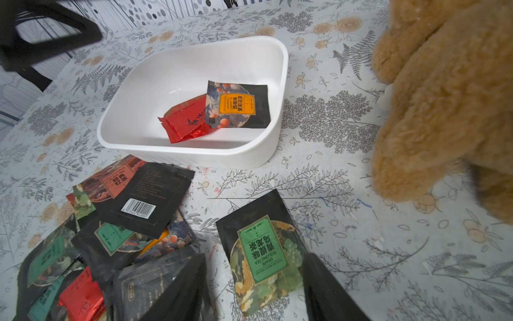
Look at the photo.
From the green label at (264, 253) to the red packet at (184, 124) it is 0.189m.
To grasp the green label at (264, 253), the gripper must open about 0.036m.
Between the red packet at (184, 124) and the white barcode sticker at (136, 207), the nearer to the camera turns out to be the white barcode sticker.
